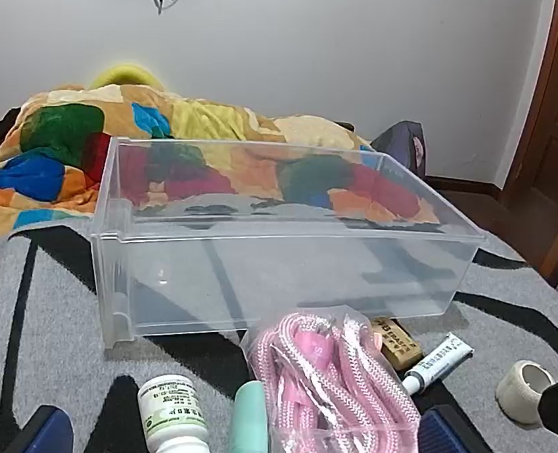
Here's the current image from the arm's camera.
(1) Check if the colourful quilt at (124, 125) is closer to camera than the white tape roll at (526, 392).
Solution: Nope.
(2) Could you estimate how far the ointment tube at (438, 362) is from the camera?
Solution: 9.3 inches.
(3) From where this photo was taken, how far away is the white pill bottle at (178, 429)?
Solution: 6.1 inches.
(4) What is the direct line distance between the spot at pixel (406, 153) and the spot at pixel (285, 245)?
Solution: 68.8 inches.
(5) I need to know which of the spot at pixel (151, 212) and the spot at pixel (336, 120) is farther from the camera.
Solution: The spot at pixel (336, 120).
